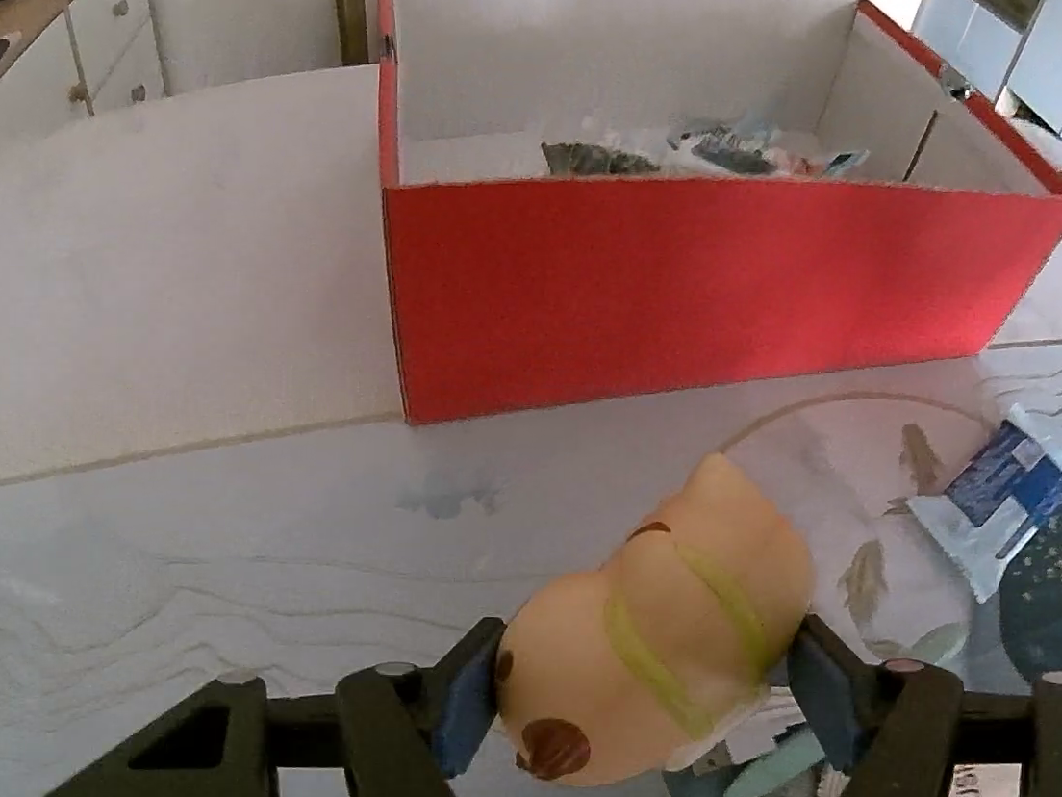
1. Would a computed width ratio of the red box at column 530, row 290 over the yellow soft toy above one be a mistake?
No.
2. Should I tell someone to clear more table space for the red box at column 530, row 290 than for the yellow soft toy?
Yes.
